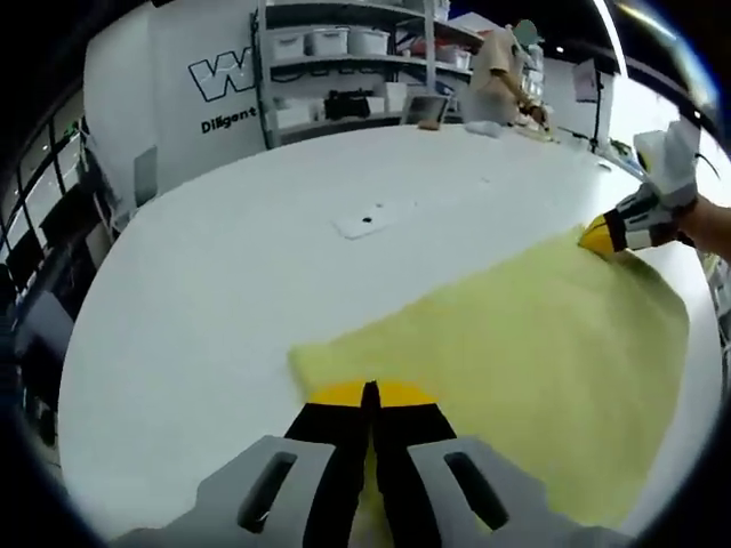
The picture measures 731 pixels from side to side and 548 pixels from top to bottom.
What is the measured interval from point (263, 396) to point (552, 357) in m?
0.175

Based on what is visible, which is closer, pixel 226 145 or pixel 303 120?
pixel 303 120

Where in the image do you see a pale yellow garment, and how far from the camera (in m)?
[514,331], 0.134 m

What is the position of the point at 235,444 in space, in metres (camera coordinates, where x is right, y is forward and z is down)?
(-0.074, 0.093, 0.094)

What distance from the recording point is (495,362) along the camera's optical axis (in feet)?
0.390

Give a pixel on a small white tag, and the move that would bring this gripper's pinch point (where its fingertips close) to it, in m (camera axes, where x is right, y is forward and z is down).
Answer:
[372,218], offset (0.005, 0.129, -0.109)

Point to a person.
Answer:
[503, 69]

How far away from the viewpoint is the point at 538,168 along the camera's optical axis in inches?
17.01

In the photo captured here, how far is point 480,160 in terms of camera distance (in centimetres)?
43.1

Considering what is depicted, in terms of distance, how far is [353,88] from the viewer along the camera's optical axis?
2003mm

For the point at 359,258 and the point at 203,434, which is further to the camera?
the point at 359,258

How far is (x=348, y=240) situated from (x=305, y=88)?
2414mm

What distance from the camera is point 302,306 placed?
0.168m

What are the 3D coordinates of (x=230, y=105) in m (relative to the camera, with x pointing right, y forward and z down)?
(-1.255, 1.499, -1.498)

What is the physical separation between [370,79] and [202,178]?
2423 mm

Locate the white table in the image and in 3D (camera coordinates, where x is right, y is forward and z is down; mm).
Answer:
(229,251), at (-152, 228, -23)

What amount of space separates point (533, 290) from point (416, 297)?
9.7cm

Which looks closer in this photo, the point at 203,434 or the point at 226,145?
the point at 203,434

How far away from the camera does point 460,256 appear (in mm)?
200

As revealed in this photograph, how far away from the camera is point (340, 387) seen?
0.098 m

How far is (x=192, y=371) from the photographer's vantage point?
0.411 feet
